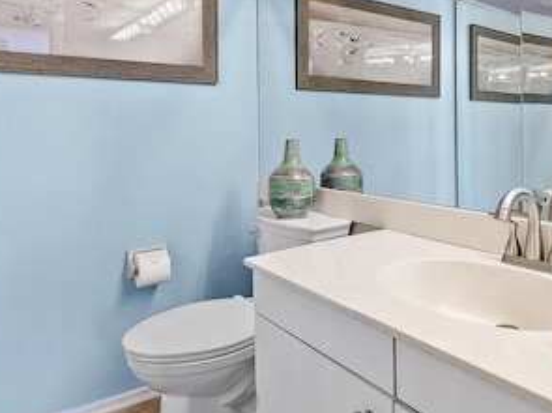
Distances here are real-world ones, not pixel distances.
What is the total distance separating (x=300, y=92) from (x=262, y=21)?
423 mm

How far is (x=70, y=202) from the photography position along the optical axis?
5.98ft

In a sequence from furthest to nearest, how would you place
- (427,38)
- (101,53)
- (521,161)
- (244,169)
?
(244,169), (101,53), (427,38), (521,161)

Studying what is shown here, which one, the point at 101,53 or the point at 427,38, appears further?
the point at 101,53

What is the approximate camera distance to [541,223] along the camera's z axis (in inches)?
42.8

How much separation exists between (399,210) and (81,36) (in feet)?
4.53

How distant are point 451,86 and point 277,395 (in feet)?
3.51

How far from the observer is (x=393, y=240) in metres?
1.40

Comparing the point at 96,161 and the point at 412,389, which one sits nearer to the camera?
the point at 412,389

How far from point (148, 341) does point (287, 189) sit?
71cm

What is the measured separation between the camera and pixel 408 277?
45.3 inches

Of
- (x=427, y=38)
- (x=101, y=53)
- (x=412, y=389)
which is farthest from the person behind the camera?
(x=101, y=53)

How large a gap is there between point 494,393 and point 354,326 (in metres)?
0.29

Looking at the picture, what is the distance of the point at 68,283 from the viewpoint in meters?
1.86

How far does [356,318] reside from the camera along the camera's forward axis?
0.89 m

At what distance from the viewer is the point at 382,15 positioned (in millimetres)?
1663

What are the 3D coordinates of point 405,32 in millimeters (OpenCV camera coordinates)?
(488, -660, 1585)

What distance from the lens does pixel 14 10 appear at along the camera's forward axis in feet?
5.28

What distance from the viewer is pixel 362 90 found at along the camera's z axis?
1.82 meters

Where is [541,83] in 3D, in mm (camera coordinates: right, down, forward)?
(715, -335, 1130)

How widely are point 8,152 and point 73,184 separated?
0.82 ft

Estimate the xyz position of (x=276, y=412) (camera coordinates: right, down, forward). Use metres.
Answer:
(0.01, 0.49, 1.18)

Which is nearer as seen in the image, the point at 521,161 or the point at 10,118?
the point at 521,161
